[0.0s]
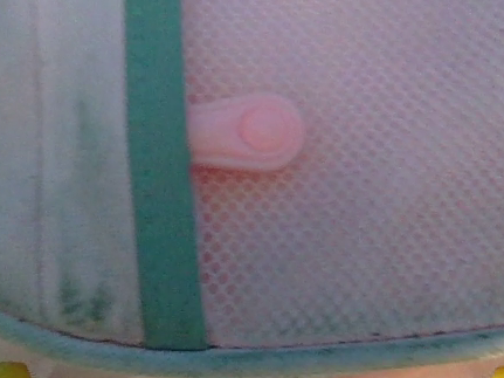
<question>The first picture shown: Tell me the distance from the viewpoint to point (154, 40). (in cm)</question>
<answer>9.4</answer>
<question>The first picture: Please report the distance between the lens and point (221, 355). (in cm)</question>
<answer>8.5</answer>
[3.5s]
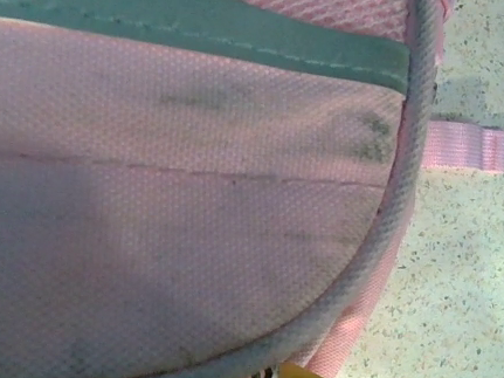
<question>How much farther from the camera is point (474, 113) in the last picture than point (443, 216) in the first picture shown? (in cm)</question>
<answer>18.2</answer>
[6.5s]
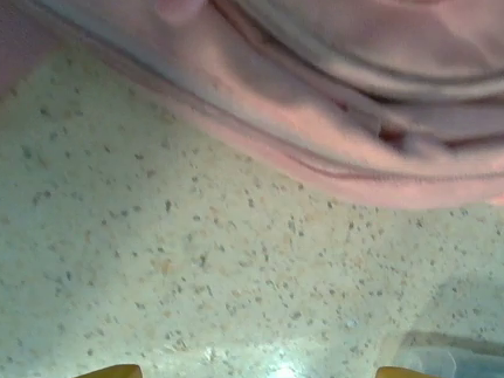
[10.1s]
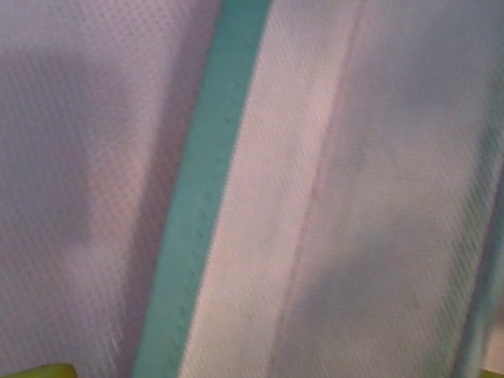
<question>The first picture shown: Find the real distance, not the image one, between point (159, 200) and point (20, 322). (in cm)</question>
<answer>3.6</answer>
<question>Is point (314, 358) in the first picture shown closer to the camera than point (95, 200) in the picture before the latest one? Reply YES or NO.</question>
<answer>YES</answer>
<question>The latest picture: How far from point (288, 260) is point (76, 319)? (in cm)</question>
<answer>4.8</answer>
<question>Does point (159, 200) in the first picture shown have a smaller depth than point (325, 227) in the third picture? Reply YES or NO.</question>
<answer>YES</answer>
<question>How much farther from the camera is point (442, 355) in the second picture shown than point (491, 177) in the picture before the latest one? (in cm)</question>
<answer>11.0</answer>
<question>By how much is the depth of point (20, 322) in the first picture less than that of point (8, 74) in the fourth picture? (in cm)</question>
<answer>2.4</answer>
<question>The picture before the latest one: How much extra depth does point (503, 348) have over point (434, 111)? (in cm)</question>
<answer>11.9</answer>
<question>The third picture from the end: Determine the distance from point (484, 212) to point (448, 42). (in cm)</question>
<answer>10.1</answer>
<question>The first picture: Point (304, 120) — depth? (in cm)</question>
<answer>9.2</answer>
